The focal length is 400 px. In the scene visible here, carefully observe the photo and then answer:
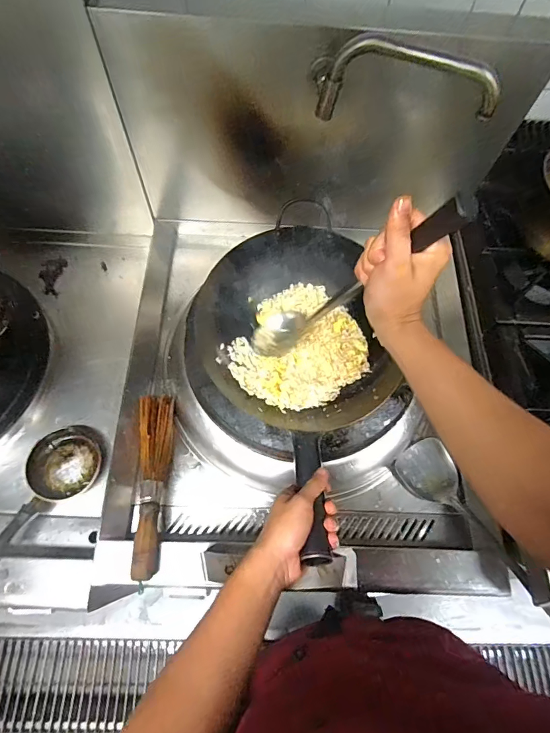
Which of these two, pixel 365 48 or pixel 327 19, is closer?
pixel 365 48

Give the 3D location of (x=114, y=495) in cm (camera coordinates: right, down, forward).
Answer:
(-24.8, 19.9, 61.7)

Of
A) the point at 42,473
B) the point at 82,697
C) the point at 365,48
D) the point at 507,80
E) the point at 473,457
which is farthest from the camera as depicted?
the point at 82,697

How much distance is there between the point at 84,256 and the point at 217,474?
1.881ft

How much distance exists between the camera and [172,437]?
0.66 metres

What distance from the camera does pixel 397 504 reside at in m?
0.65

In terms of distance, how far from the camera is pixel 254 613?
0.40m

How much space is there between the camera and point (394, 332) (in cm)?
37.6

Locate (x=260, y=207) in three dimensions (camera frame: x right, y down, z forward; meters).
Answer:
(-0.028, -0.297, 0.749)

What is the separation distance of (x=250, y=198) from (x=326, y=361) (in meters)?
0.34

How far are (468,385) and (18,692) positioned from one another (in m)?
1.54

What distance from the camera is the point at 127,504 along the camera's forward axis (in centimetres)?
62.5

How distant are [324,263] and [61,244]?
0.60m

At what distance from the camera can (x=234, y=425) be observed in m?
0.60

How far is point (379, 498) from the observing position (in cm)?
65.6

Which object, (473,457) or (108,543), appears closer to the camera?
(473,457)

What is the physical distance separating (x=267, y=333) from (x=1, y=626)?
4.084ft

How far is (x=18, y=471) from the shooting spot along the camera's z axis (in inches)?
27.86

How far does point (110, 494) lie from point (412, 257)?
0.54 meters

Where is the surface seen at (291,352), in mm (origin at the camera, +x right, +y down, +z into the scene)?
(27, -24, 675)

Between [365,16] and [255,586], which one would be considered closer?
[255,586]

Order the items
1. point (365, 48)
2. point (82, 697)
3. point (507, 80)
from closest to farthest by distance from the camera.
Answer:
point (365, 48)
point (507, 80)
point (82, 697)

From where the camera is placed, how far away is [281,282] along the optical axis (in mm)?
700
